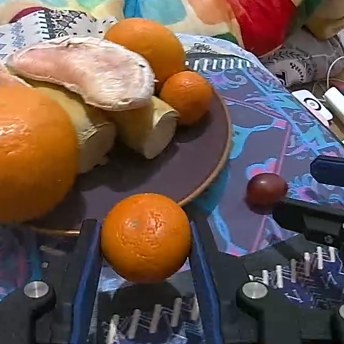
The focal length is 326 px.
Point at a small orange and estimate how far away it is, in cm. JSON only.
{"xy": [147, 236], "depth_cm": 10.5}
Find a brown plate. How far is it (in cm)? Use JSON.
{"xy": [214, 143], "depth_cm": 20.0}
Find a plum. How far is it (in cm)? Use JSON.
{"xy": [267, 188], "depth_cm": 18.1}
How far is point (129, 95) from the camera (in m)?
0.162
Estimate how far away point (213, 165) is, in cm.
18.0
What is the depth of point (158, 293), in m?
0.143
